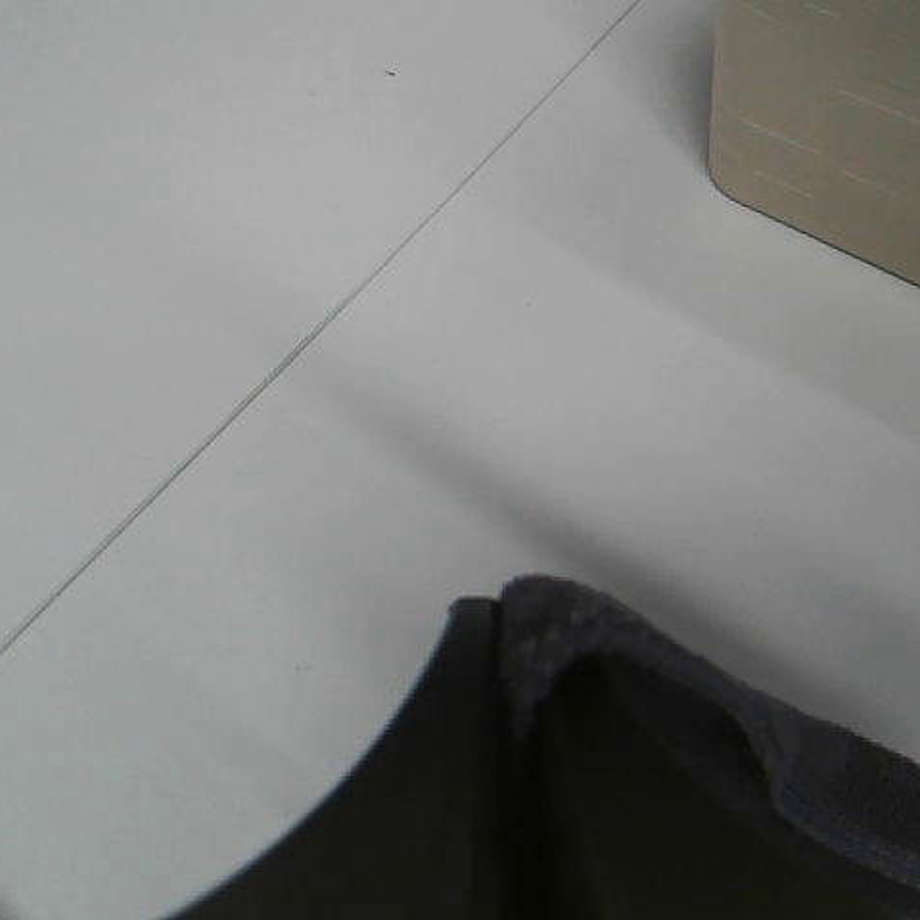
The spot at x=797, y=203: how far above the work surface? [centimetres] 2.4 cm
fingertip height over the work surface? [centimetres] 33.3 cm
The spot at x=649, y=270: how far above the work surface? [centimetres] 0.0 cm
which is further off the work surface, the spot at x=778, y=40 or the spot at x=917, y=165 the spot at x=778, y=40
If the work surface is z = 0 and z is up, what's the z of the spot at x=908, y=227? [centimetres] 4.2 cm
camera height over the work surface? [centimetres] 45.6 cm
